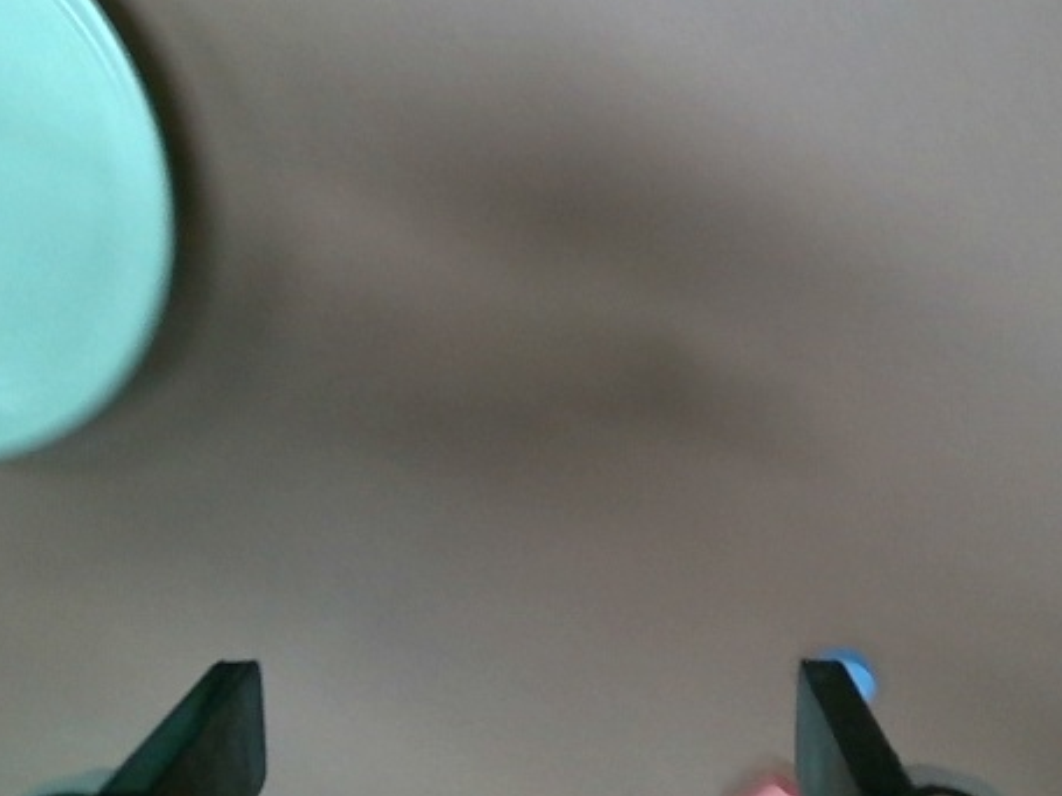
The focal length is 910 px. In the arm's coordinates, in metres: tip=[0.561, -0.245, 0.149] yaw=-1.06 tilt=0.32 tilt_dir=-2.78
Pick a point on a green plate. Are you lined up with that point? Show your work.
Green plate: at (5, 199)
Spot straight below the gripper: (579, 337)
Error right in the image ≈ -0.187 m
Error up in the image ≈ 0.052 m
Image right, in the arm's axes = (cos(yaw), sin(yaw)) = (cos(-1.06), sin(-1.06)) = (0.489, -0.872)
Image up, in the arm's axes = (-sin(yaw), cos(yaw)) = (0.872, 0.489)
Move = error right × image right + error up × image up = -0.187 × (0.489, -0.872) + 0.052 × (0.872, 0.489) = (-0.046, 0.188) m
Target = tip + move = (0.561, -0.245) + (-0.046, 0.188) = (0.515, -0.057) m
Length of the move = √((-0.046)² + 0.188²) = 0.194 m
Lined up (within 0.02 m)? 0.194 ≥ 0.02, so no
